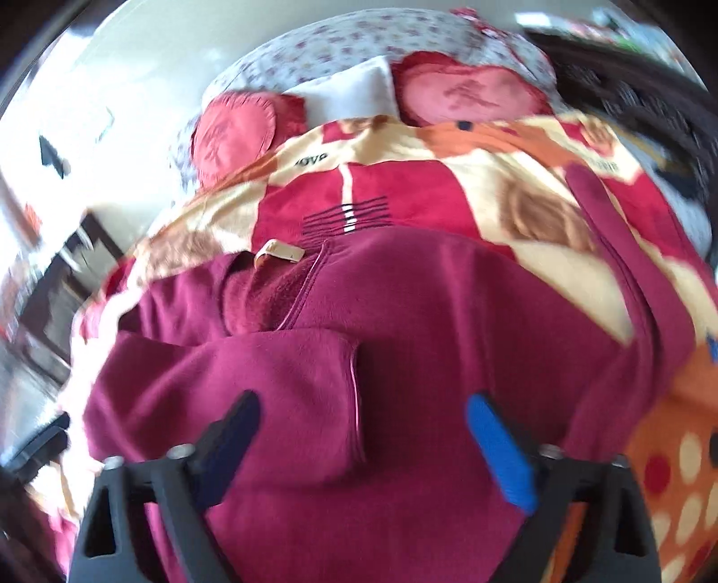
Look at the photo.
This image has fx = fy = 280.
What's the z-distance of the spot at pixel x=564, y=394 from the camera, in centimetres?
~12.4 cm
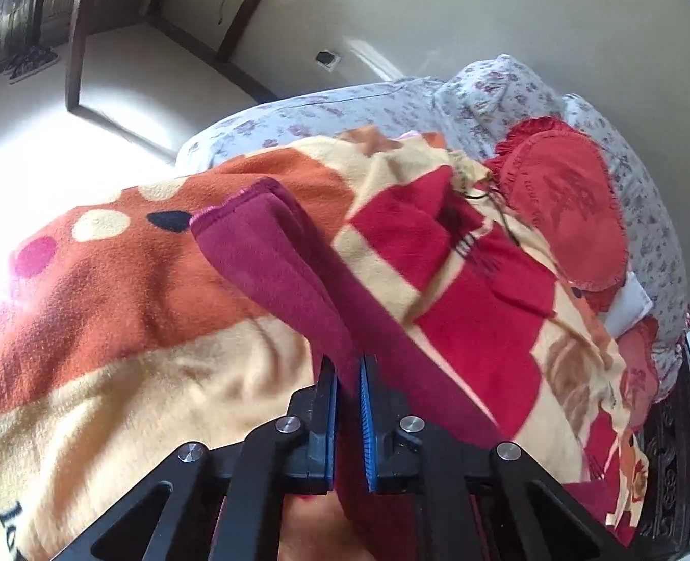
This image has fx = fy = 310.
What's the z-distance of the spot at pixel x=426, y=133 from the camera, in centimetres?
~41.9 cm
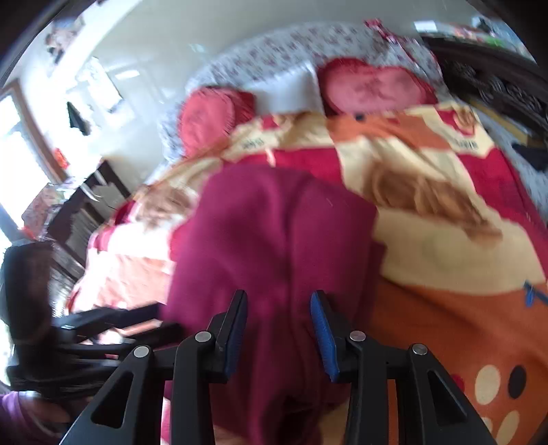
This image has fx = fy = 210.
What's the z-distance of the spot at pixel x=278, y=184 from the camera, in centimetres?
~17.6 cm
